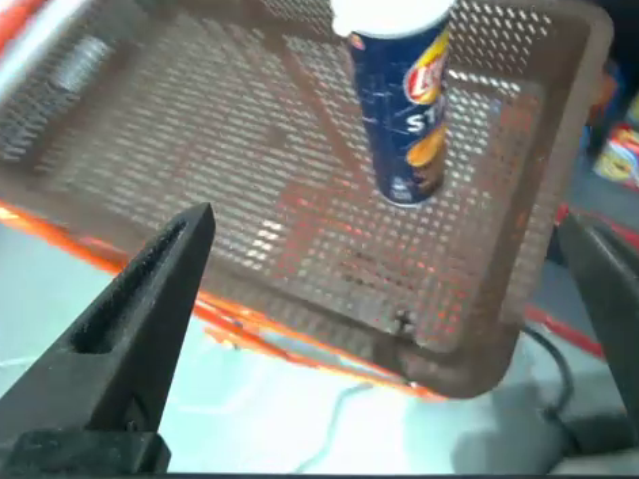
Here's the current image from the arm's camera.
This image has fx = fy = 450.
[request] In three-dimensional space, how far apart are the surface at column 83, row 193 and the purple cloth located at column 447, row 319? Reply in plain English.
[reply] I don't see the purple cloth anywhere in the frame.
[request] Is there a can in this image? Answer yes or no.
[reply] yes
